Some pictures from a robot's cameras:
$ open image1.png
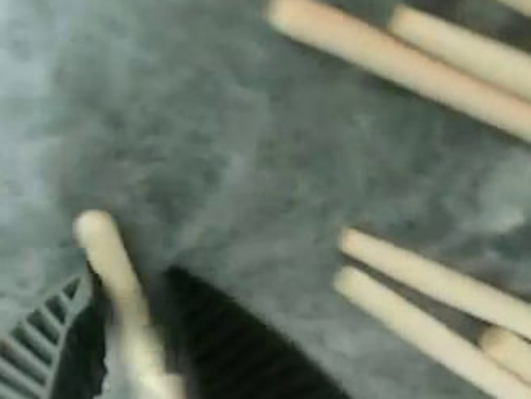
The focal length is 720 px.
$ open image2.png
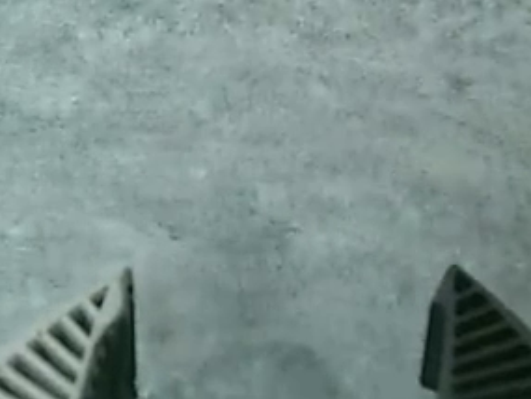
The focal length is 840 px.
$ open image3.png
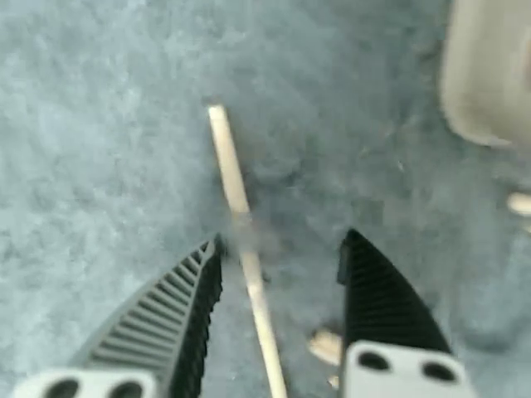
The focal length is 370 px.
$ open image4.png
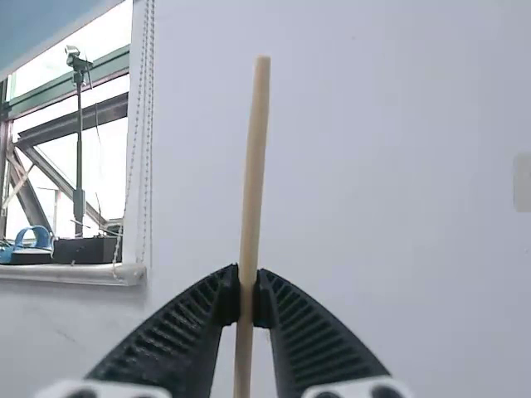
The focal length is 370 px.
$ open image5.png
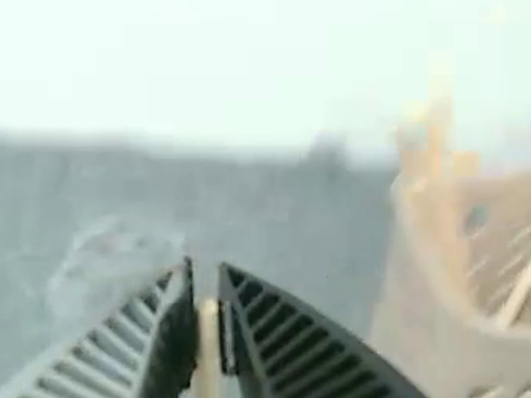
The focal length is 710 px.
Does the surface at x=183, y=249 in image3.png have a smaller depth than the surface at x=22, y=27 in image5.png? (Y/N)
Y
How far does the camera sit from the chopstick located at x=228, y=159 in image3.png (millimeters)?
110 millimetres
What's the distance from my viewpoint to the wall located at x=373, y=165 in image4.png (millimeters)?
420 millimetres
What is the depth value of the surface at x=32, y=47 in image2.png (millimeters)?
189 millimetres
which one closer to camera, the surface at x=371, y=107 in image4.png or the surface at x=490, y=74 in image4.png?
the surface at x=490, y=74 in image4.png
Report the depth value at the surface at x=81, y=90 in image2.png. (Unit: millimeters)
186 millimetres
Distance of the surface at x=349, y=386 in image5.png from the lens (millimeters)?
96 millimetres
